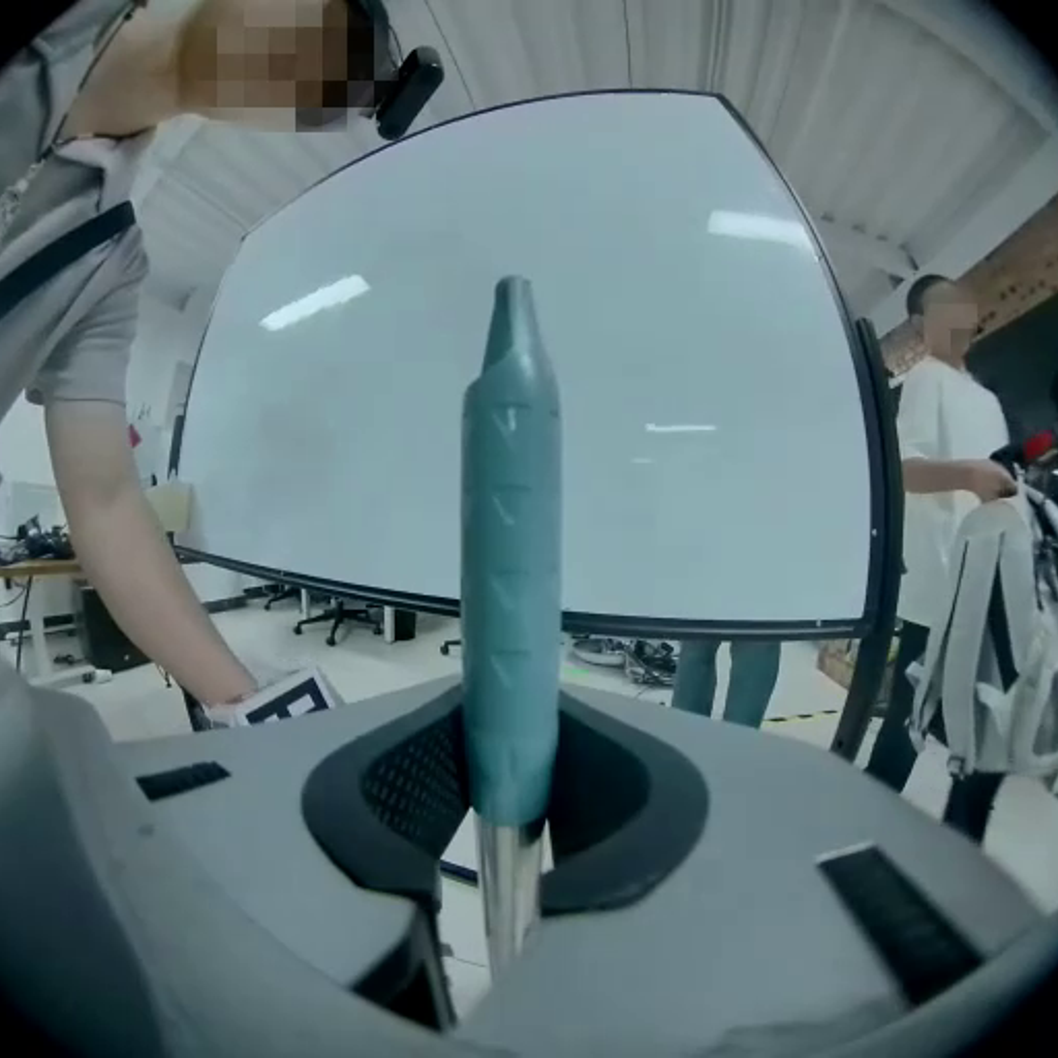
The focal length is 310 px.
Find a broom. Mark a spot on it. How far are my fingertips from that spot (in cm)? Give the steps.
Where the fingertips would meet: pixel (499, 674), depth ~ 10.7 cm
Broom: pixel (511, 558), depth ~ 6.8 cm
Ahead = object depth - fingertip depth = 6.8 - 10.7 = -3.9 cm
Right of the fingertips ~ 0.5 cm
Down from the fingertips ~ -4.6 cm
Straight-line distance = sqrt(ahead**2 + right**2 + down**2) = sqrt((-3.9)**2 + 0.5**2 + (-4.6)**2) = 6.1 cm
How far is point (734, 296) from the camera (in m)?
0.229
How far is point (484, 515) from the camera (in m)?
0.069
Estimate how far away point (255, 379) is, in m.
0.377
